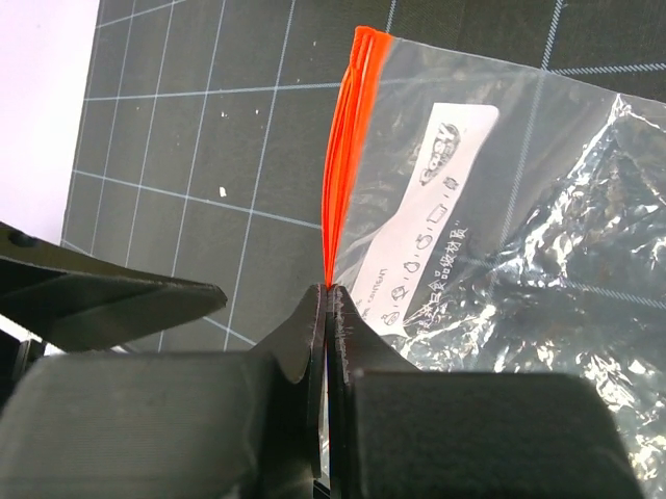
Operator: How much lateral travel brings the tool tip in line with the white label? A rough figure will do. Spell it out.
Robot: Four centimetres right
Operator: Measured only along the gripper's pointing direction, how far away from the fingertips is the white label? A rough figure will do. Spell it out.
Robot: Eight centimetres
